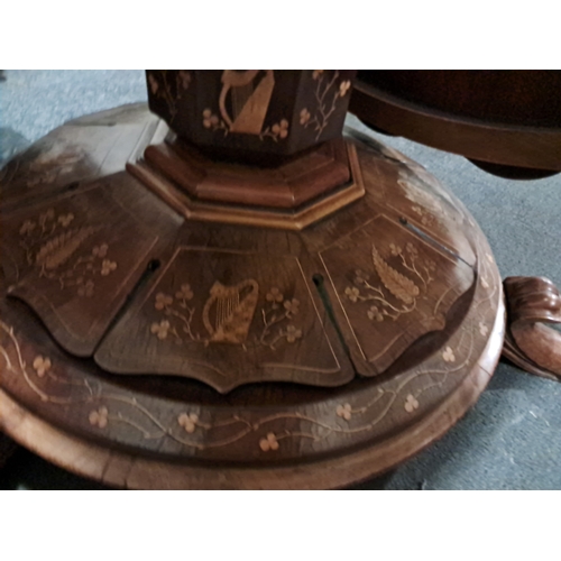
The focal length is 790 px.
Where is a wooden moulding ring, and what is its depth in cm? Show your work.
Location: (253, 187)
Endpoints: (127, 169), (362, 190)
Size in pixels = sqrt((362 - 127)**2 + (190 - 169)**2) = 236 px
True size ~ 24.0 cm
Depth = focal length * true size / size in pixels = 790 * 24.0 / 236 = 80.3 cm
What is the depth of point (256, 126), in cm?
74.7
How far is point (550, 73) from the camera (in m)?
0.65
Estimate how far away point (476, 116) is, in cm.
69.6
